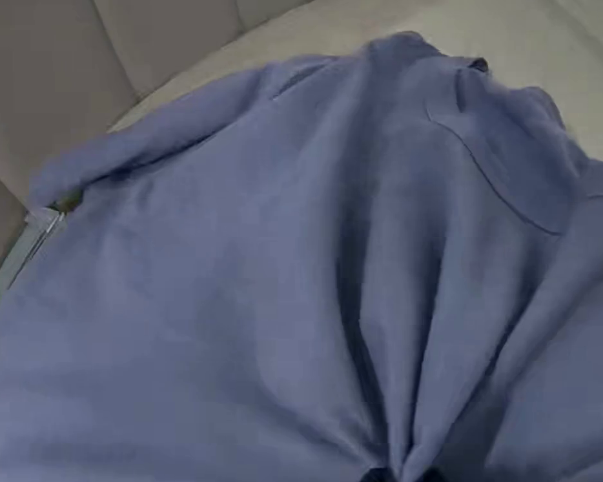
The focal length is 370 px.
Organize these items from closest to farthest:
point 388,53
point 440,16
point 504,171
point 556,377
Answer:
point 556,377
point 504,171
point 388,53
point 440,16

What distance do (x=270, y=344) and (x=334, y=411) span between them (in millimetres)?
37

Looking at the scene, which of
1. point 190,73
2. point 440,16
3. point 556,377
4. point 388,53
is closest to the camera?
point 556,377

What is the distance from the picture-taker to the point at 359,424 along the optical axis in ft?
0.36

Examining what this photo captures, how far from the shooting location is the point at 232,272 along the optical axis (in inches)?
6.50

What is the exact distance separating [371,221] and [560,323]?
87 millimetres

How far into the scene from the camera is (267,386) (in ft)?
0.43

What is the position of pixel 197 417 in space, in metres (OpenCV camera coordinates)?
(-0.045, 0.067, 0.134)

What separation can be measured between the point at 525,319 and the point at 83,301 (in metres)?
0.22

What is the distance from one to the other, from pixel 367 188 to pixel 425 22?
0.26 m

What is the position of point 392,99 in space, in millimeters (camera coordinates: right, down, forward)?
(48, -84, 203)

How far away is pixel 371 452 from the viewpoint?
10.3 cm

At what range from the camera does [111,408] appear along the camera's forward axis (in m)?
0.15

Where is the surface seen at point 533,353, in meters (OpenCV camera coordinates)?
(0.081, 0.038, 0.107)

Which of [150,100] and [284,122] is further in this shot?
[150,100]

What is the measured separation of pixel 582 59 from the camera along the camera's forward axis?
0.23 metres

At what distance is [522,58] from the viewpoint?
0.765ft

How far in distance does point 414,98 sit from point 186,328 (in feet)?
0.56

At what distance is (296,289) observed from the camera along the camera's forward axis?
5.63 inches

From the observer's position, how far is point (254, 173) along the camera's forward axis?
190mm

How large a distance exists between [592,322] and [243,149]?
0.608 ft

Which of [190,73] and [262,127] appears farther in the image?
[190,73]
